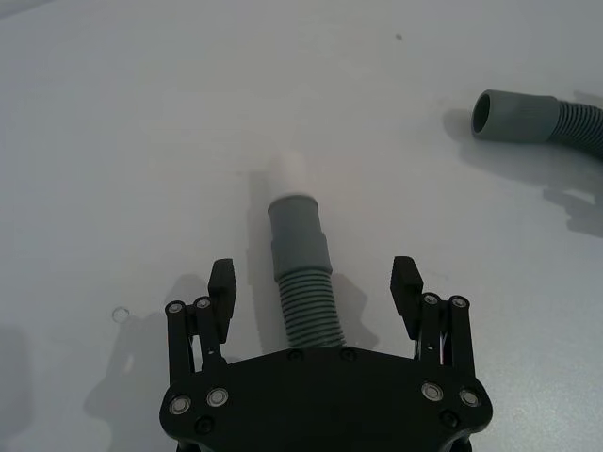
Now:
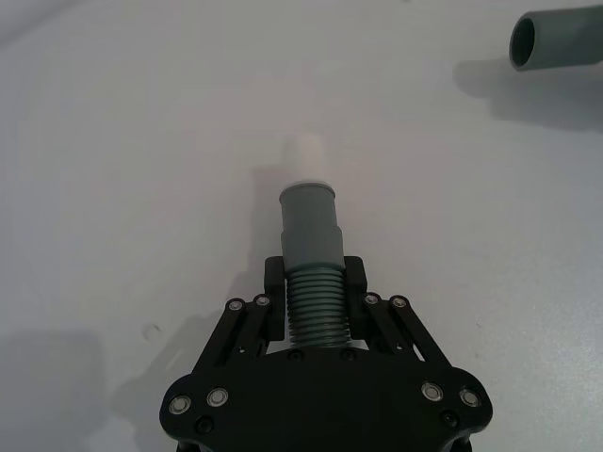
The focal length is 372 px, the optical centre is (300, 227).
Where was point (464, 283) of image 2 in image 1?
hidden
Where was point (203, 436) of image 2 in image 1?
on the gripper
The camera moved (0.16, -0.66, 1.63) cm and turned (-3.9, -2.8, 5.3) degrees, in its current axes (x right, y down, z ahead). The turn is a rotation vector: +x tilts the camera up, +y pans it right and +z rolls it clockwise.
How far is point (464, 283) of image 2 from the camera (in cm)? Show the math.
Same point in image 1: hidden, so can't triangulate
Depth ≈ 18.9 cm
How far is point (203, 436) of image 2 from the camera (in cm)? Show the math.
Same point in image 1: it moves with the camera, so can't triangulate
Depth ≈ 9.1 cm
